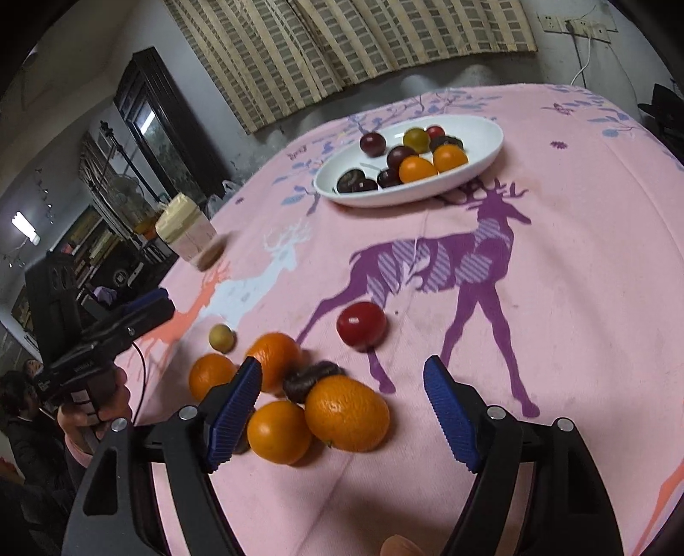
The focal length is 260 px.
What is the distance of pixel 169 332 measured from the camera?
32.3 centimetres

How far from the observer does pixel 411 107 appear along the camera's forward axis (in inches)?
19.07

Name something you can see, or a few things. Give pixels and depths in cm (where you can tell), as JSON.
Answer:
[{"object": "dark fruit", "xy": [310, 379]}, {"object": "red tomato", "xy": [361, 324], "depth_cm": 15.9}, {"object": "lidded jar", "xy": [188, 231], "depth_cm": 35.0}]

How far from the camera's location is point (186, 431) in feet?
0.201

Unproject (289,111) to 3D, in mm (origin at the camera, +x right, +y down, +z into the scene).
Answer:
(-262, -863, 1032)

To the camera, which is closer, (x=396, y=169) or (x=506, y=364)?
(x=506, y=364)

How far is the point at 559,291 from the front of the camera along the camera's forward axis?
125 mm

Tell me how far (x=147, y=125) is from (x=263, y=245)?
1764 millimetres

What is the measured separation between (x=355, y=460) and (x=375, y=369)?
2.30 inches

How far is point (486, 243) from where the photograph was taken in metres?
0.178

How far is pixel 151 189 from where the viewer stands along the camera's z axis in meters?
1.637

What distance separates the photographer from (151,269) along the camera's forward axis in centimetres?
304.1

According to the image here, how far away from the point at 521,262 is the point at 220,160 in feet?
5.981

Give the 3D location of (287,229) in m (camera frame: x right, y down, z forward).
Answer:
(-0.075, -0.082, 0.341)

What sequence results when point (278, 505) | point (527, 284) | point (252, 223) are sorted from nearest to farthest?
point (278, 505) → point (527, 284) → point (252, 223)

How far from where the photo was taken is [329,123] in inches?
26.58

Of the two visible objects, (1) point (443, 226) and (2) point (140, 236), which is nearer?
(1) point (443, 226)

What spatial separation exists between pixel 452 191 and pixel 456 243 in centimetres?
7.9
